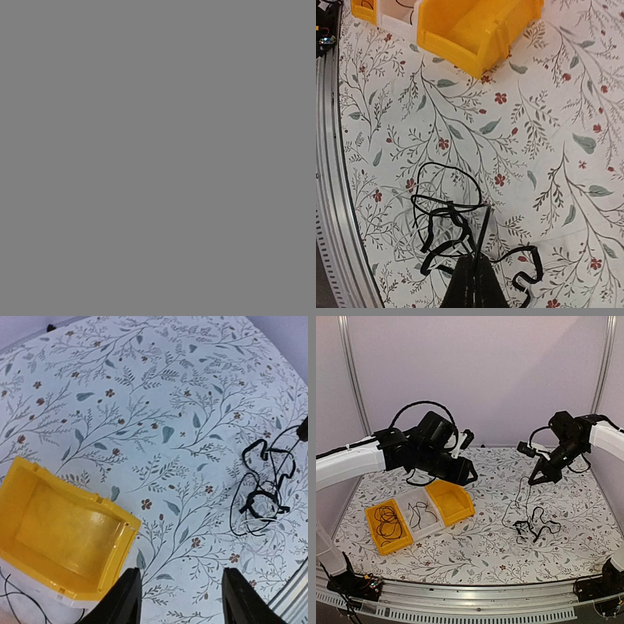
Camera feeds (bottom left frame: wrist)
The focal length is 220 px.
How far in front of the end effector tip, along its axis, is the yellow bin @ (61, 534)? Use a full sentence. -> The yellow bin @ (61, 534) lies ahead of the gripper tips, along the gripper axis, by 0.140m.
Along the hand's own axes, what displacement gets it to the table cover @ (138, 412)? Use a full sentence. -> To bring the fingertips to the table cover @ (138, 412), the gripper must move 0.073m to the left, 0.016m up and 0.300m forward.
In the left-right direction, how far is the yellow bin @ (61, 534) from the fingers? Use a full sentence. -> The arm's lateral step to align the jaws with the yellow bin @ (61, 534) is 0.171m to the left.
